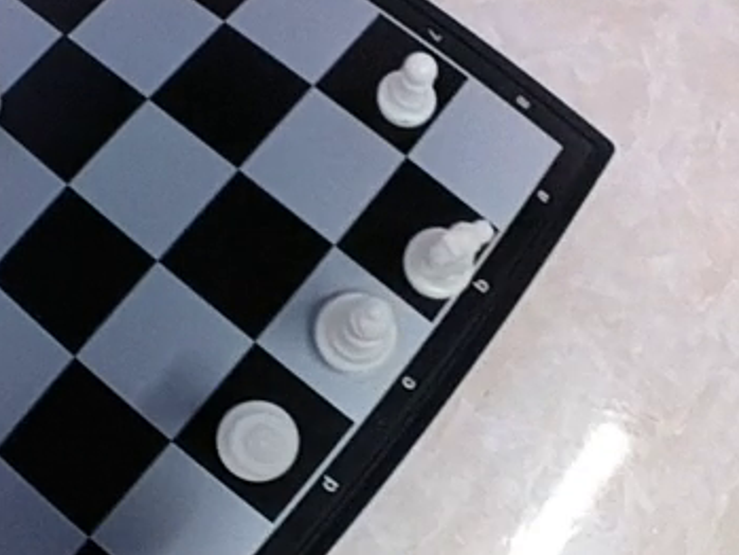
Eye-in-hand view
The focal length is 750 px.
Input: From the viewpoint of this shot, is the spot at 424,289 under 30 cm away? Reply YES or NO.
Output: YES.
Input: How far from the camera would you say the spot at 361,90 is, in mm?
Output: That's 200 mm.
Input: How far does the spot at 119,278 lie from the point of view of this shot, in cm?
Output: Estimated at 17.8 cm.
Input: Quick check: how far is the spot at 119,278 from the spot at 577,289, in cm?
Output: Around 12.9 cm, point to point.
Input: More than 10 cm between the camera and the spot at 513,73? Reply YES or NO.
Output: YES.
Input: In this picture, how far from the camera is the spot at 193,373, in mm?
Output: The spot at 193,373 sits about 176 mm away.
